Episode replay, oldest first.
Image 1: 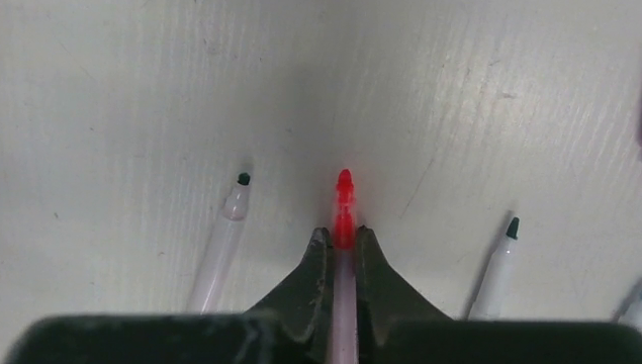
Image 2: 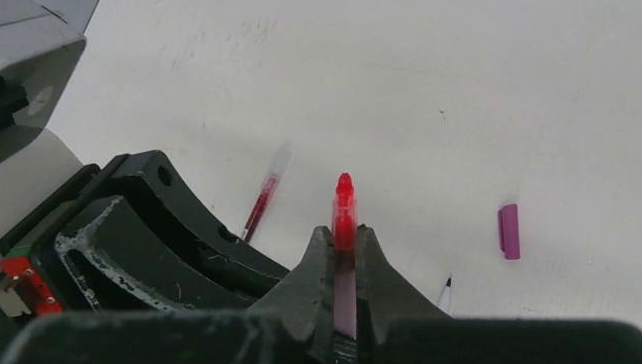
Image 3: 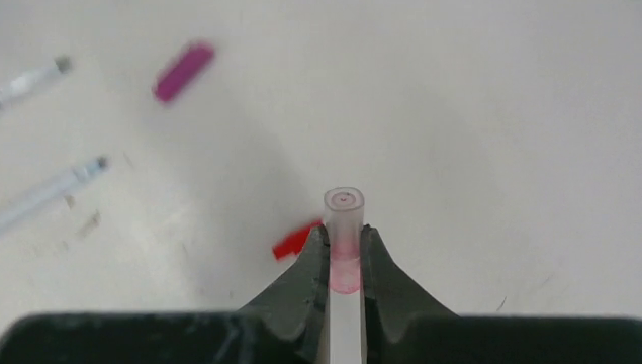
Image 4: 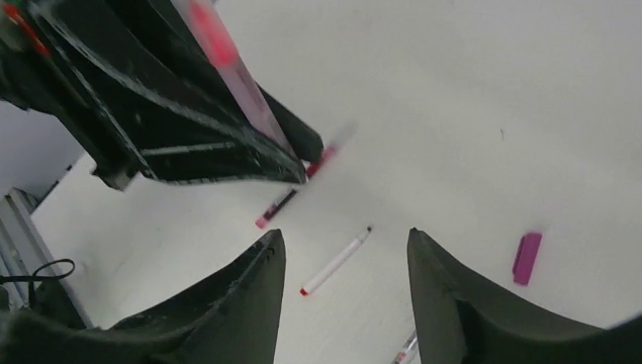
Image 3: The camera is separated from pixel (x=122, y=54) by 26 centimetres.
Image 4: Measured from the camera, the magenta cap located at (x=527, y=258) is 32 centimetres away.
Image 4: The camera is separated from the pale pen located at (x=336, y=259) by 40 centimetres.
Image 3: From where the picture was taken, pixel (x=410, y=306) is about 8 centimetres away.
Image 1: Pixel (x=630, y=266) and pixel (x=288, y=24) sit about 14 centimetres from each other.
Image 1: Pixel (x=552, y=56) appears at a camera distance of 13 centimetres.
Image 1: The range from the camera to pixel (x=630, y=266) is 15 centimetres.
